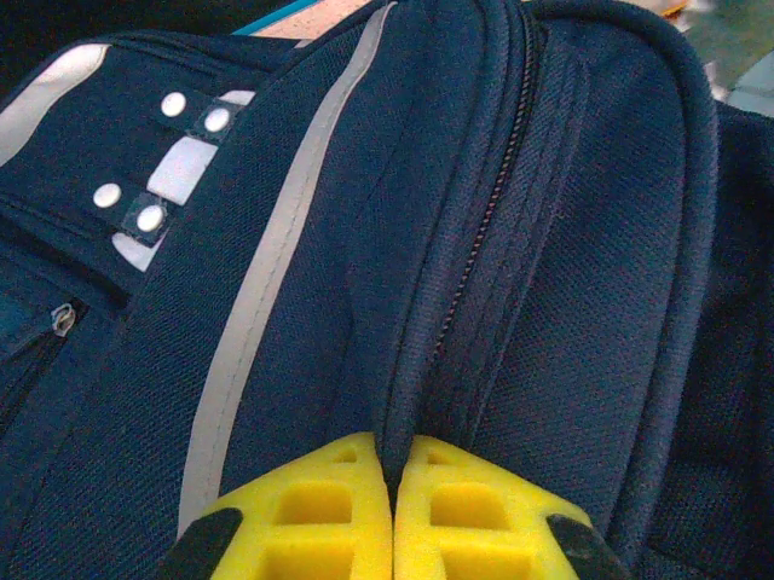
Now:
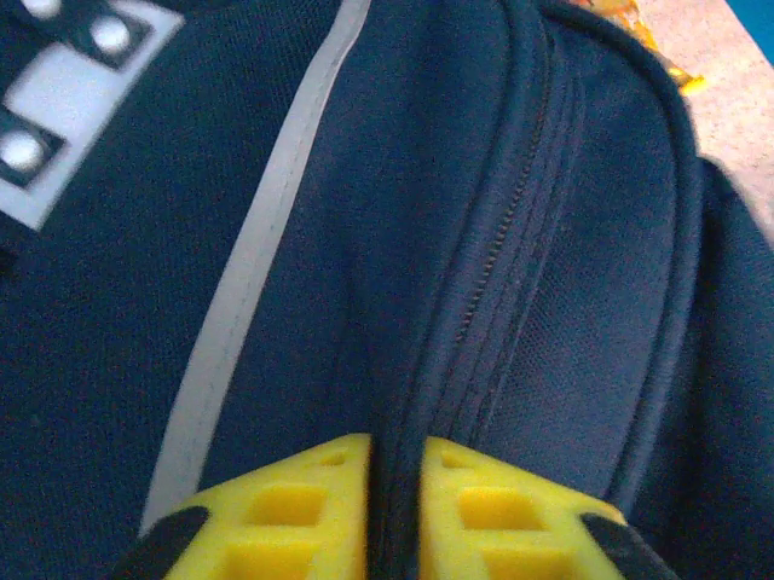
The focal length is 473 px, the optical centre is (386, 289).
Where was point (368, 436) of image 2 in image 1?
on the gripper
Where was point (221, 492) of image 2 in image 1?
on the gripper
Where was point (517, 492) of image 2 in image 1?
on the gripper
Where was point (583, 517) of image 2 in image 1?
on the gripper
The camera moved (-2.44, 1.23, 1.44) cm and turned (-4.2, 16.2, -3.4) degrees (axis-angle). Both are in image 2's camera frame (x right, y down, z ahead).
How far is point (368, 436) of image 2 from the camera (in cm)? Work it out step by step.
Match in image 1: it moves with the camera, so can't triangulate
Depth by eye ≈ 8.8 cm
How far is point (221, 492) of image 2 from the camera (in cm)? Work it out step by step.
Match in image 1: it moves with the camera, so can't triangulate
Depth by eye ≈ 6.8 cm
